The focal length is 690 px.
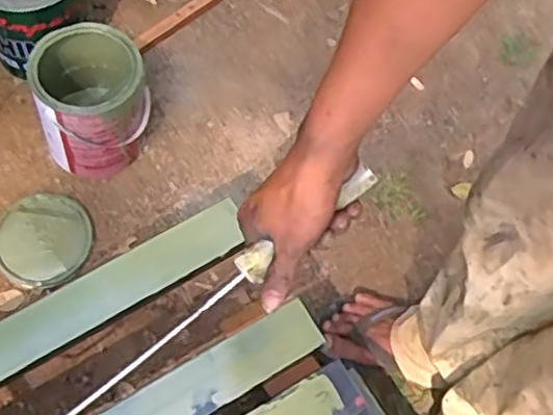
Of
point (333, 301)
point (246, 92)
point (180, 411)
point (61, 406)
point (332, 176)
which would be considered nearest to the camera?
point (332, 176)

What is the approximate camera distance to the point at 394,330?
100.2 centimetres

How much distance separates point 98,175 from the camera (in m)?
1.11

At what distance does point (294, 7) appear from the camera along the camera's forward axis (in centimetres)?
129.8

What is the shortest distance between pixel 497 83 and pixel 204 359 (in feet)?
2.61

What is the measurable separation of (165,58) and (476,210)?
0.69m

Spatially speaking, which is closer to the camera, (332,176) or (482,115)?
(332,176)

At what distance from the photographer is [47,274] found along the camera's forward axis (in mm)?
1039

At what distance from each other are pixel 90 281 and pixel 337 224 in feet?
1.05

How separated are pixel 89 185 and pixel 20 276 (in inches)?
7.25

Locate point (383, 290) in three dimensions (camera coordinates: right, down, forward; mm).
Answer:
(160, 126, 1091)

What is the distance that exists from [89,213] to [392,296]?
1.595 feet

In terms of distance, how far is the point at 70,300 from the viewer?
2.447 feet

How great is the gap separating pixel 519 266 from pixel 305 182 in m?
0.33

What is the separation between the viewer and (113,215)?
3.555 ft

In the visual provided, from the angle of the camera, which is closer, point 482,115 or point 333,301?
point 333,301

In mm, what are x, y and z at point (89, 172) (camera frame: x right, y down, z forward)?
(-304, -58, 1106)

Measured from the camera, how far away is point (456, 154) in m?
1.23

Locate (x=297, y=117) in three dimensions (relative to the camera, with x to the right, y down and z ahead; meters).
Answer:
(0.035, -0.154, 1.177)

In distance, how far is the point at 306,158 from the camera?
51.3 cm

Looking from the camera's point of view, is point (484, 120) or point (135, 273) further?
point (484, 120)

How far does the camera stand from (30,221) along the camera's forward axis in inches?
41.76

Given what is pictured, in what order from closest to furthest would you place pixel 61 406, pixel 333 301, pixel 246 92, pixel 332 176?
1. pixel 332 176
2. pixel 61 406
3. pixel 333 301
4. pixel 246 92
